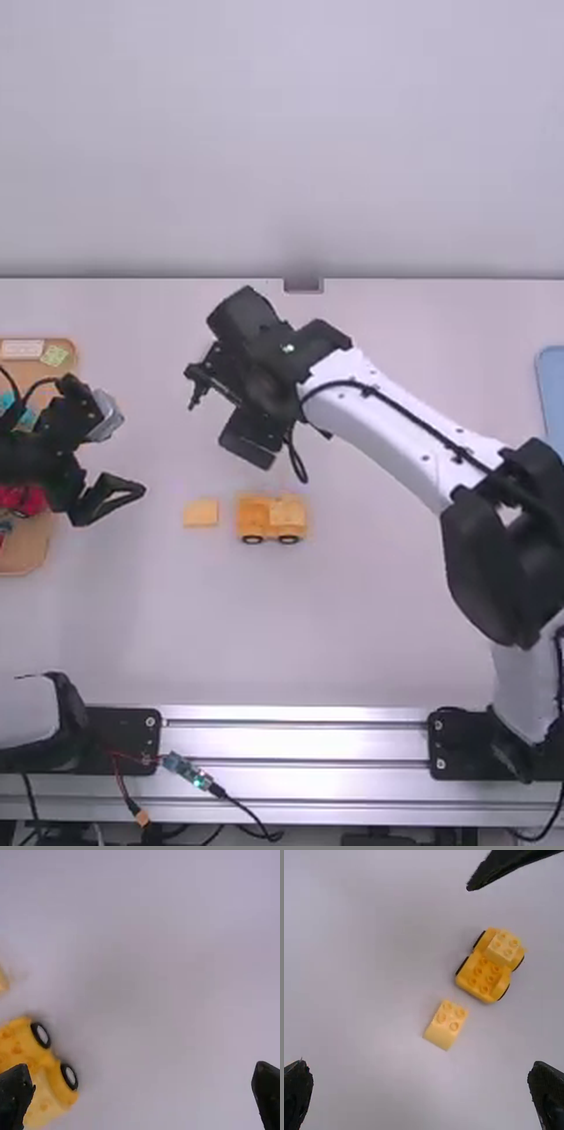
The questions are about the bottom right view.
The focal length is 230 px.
Along its longest axis, the loose sloped block seen at (445, 1024) measures 51 millimeters.
From the image, the width of the loose sloped block seen at (445, 1024) is estimated at 33 millimeters.
distance from the loose sloped block seen at (445, 1024) to the car seen at (489, 965) is roughly 95 millimeters
The car seen at (489, 965) lies at roughly 279 millimeters from the camera.
